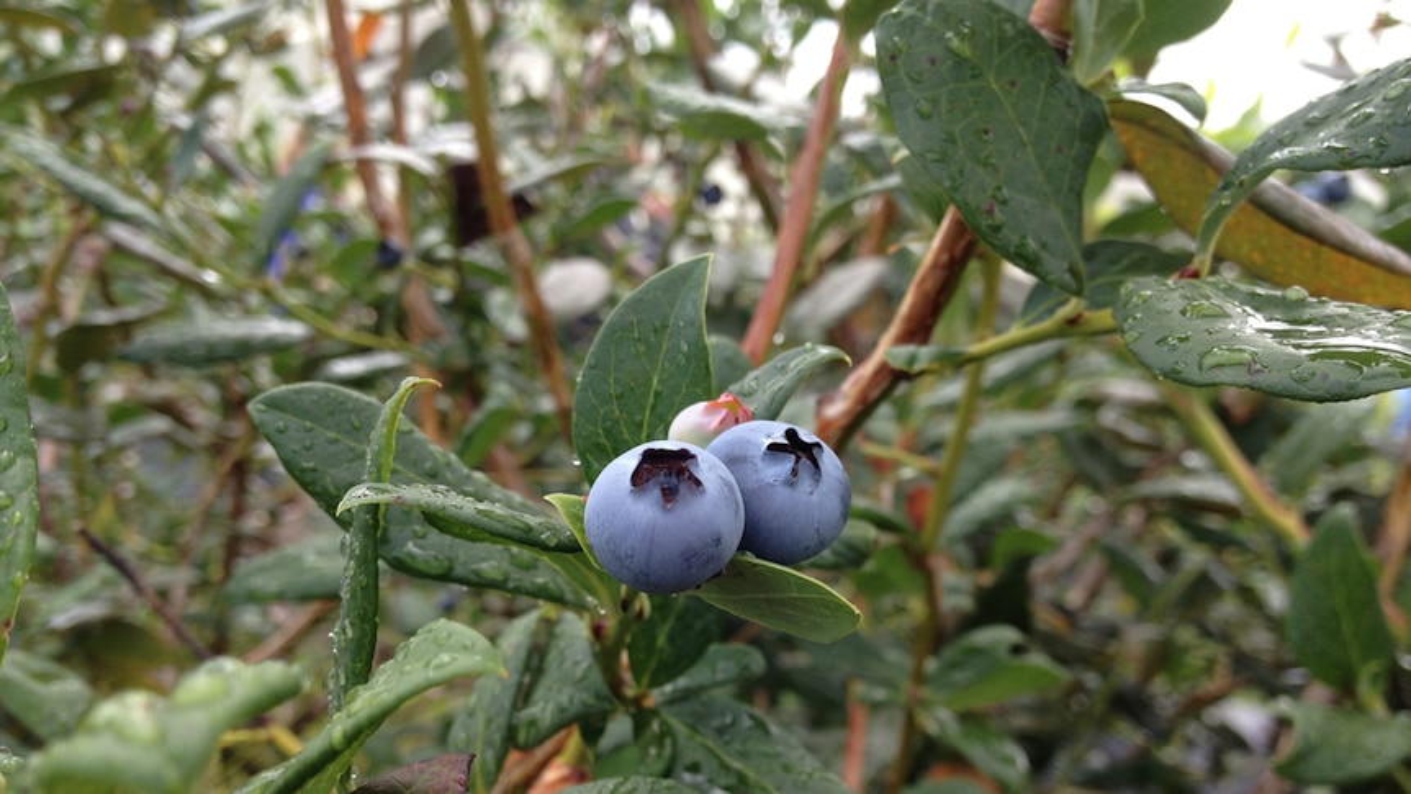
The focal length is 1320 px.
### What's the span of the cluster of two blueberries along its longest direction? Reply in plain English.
End to end, the cluster of two blueberries spans about 26 mm.

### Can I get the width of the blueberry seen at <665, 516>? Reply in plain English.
Edge to edge, the blueberry seen at <665, 516> spans 15 mm.

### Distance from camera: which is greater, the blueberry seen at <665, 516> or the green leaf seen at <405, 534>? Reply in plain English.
For the blueberry seen at <665, 516> versus the green leaf seen at <405, 534>, the deeper object is the green leaf.

